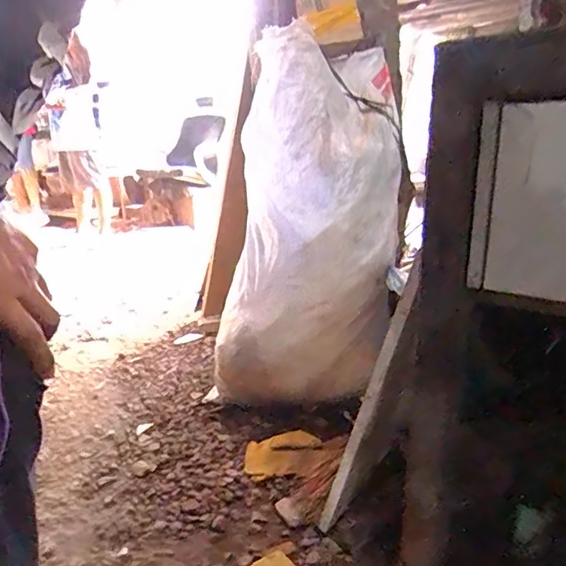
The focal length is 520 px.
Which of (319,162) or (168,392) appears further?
(168,392)

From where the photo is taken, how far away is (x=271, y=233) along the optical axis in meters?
1.145

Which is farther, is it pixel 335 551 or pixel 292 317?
pixel 292 317

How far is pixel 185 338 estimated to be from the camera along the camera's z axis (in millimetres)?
1795

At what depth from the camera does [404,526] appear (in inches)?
33.32

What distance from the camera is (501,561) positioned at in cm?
75.1

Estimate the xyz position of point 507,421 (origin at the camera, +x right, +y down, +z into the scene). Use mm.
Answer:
(319, 197, 736)

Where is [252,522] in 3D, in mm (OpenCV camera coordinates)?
(-55, 438, 944)

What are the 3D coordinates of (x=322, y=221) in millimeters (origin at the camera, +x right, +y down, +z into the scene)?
(81, -126, 1067)

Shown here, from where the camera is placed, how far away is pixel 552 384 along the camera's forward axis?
671mm

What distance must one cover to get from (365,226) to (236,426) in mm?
553

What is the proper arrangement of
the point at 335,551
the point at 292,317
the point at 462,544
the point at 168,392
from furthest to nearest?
the point at 168,392 > the point at 292,317 > the point at 335,551 > the point at 462,544

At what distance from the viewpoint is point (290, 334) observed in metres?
1.135

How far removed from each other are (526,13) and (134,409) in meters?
1.435

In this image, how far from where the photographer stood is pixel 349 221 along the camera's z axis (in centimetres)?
109.2

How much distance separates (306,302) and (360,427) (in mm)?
365

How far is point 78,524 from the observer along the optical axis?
3.099 ft

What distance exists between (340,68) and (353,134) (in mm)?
226

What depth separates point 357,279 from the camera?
1.158 meters

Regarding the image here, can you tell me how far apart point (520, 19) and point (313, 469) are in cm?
120.3

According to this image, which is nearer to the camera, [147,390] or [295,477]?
[295,477]

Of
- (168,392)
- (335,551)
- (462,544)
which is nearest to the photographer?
(462,544)

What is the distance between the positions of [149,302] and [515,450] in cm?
160.3
